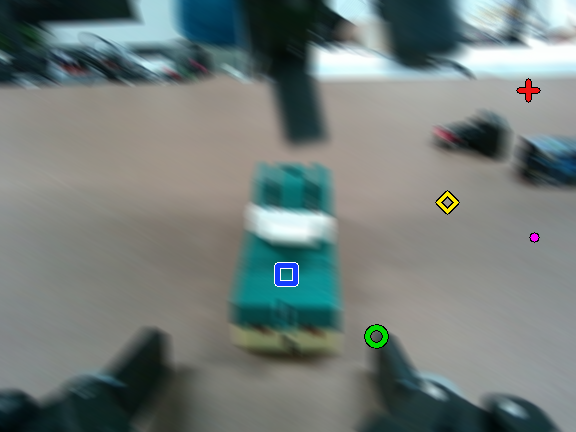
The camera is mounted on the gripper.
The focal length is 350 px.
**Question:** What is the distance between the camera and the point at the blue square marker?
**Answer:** 15.6 cm

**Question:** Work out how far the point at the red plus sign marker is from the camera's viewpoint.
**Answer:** 58.7 cm

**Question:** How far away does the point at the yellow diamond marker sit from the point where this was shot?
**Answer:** 27.0 cm

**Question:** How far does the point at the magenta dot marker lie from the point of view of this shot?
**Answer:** 22.8 cm

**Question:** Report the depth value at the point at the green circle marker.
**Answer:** 14.3 cm

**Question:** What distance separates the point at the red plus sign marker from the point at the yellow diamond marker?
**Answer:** 47.2 cm

